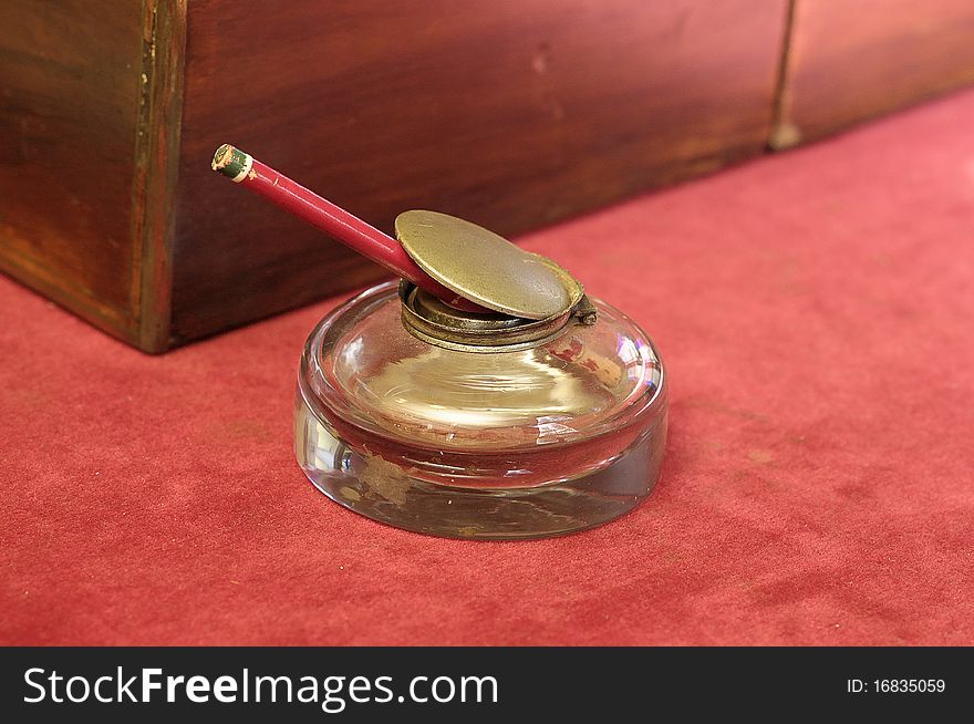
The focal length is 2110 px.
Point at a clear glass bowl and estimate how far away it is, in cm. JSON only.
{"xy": [477, 425], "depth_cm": 58.1}
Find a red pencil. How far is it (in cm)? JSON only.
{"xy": [330, 219], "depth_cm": 59.0}
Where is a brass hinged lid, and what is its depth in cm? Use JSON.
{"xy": [486, 267], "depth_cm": 59.4}
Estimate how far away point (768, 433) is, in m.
0.66
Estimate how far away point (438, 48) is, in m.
0.72
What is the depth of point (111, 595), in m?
0.56
